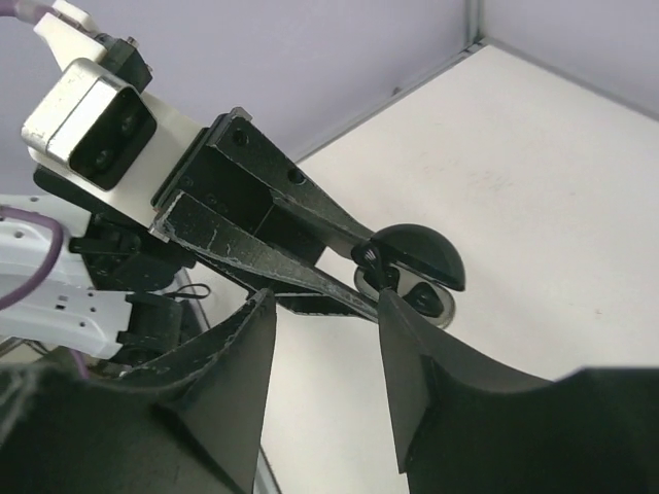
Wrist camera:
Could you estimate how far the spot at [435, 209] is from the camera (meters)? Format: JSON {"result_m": 0.590}
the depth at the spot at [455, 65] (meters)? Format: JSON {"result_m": 0.757}
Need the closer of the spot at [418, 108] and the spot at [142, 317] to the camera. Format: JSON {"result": "spot at [142, 317]"}
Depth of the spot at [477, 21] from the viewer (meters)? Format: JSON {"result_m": 0.788}
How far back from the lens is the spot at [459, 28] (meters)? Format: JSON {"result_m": 0.808}
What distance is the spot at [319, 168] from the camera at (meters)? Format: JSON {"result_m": 0.702}
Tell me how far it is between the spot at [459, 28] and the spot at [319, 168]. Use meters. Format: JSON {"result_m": 0.430}
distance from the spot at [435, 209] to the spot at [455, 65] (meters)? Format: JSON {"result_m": 0.346}
